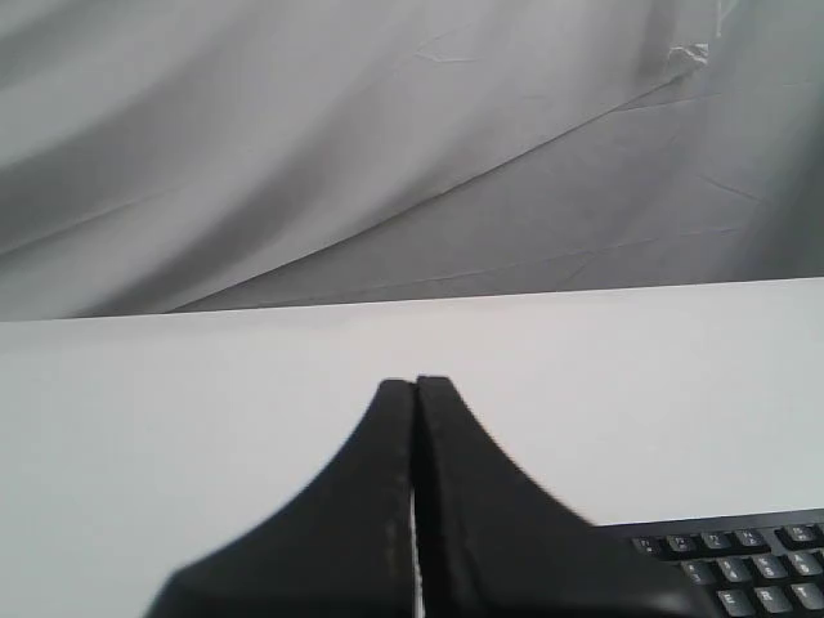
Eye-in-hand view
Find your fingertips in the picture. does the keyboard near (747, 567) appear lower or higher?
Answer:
The keyboard near (747, 567) is lower in the picture.
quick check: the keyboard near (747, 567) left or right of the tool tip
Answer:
Looks like right.
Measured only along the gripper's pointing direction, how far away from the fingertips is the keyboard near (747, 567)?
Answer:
0.068 meters.
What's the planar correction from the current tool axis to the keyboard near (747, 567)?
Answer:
Move the gripper 0.113 meters right and 0.095 meters down.
